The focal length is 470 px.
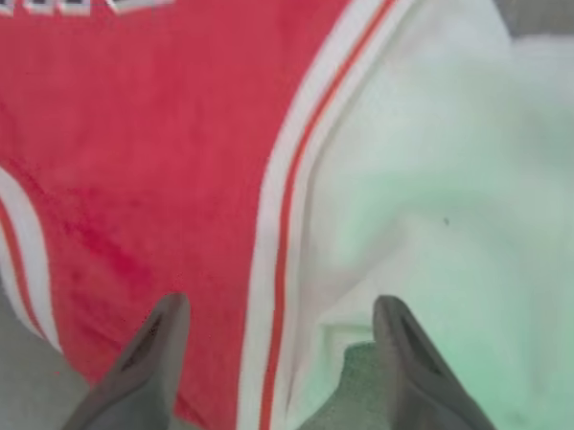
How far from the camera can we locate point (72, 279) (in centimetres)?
17.4

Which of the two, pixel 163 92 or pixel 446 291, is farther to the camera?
pixel 163 92

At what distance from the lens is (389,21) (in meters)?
0.142

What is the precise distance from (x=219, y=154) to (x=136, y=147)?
34mm

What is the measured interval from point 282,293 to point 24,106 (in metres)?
0.128

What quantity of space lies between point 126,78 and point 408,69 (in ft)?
0.334

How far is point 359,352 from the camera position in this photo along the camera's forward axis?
0.155 m

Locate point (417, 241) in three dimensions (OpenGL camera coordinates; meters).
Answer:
(0.038, -0.008, -0.139)

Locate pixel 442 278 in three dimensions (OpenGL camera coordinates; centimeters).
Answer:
(4.4, -1.8, -13.6)

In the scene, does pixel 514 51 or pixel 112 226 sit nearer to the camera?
pixel 514 51

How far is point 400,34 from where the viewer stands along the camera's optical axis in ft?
0.466

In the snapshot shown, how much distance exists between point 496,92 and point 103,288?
5.79 inches

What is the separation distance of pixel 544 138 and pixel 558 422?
0.267 ft

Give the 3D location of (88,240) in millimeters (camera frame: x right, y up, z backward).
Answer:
(-76, -10, -178)

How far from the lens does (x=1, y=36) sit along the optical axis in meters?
0.188

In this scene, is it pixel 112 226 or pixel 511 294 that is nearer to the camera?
pixel 511 294

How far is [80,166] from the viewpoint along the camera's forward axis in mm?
178

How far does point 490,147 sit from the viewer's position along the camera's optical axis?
0.443ft

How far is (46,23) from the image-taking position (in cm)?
18.2

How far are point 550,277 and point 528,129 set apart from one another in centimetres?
4.1

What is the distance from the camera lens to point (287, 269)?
0.496ft
